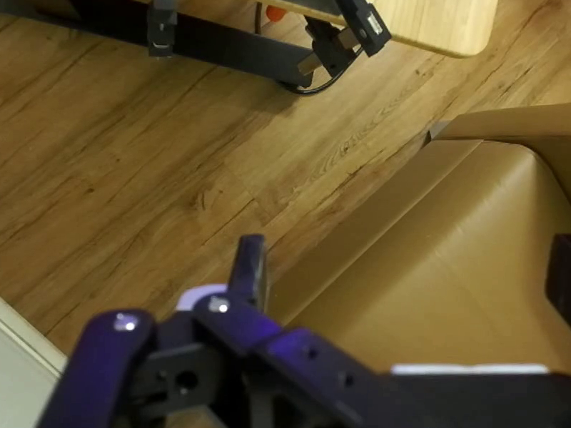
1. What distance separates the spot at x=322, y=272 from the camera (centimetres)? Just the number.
104.5
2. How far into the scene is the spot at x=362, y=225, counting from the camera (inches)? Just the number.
44.1
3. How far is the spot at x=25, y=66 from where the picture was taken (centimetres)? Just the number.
112.7
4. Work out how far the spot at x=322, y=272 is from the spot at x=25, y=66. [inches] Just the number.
29.9
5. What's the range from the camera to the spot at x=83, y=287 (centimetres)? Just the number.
119.9
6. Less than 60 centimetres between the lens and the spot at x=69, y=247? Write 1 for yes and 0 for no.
0
